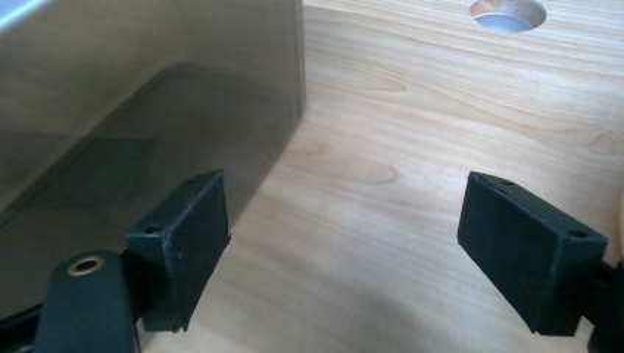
Q1. How distant is the point at (203, 203) from the point at (459, 321)? Measure in centimeters.
A1. approx. 10.9 centimeters

Q2. What's the length of the vector from the point at (318, 208) to the point at (518, 281)? Measure in centimeters.
A2. approx. 9.6 centimeters

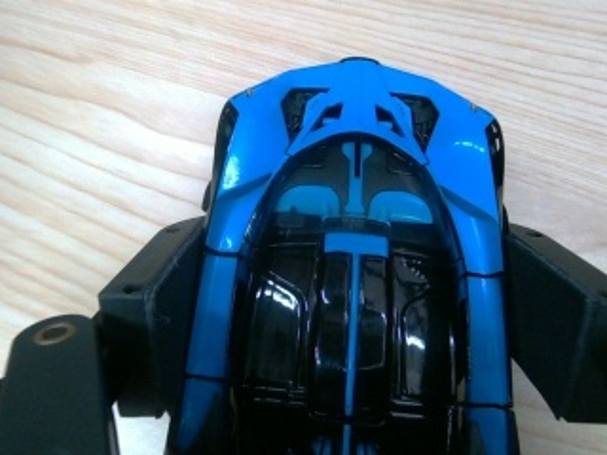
Q3. How distant is the point at (353, 88) from the point at (192, 133)? Measure in centimeters.
A3. approx. 6.5 centimeters

Q4. What's the length of the vector from the point at (382, 59) to the point at (133, 410)? Measure in centimeters.
A4. approx. 12.5 centimeters

